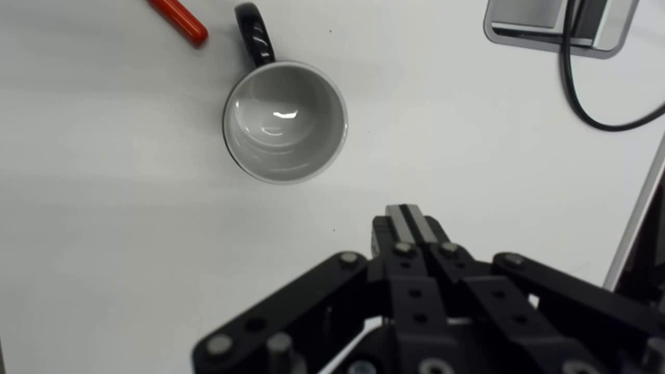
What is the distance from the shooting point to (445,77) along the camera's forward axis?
36.0 cm

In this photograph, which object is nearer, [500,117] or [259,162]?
[259,162]

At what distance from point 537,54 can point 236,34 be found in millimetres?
285

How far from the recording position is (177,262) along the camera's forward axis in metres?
0.369

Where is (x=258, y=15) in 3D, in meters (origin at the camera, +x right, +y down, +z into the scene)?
(-0.054, -0.126, 0.279)

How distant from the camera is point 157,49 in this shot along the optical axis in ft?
1.005

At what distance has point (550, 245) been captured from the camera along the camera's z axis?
18.05 inches

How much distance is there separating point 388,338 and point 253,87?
0.908 feet

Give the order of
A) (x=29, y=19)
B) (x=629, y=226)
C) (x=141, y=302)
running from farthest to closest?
(x=629, y=226), (x=141, y=302), (x=29, y=19)

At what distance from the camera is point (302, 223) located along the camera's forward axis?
381 mm

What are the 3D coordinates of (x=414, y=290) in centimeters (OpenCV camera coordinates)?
(2.1, 2.7, 9.9)

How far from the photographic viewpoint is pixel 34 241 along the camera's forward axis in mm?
338

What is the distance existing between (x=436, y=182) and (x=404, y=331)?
0.327 metres

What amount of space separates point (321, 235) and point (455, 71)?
0.205 meters

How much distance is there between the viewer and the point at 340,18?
0.324 meters

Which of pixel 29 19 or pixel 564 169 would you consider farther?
pixel 564 169

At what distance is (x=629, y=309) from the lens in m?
0.103
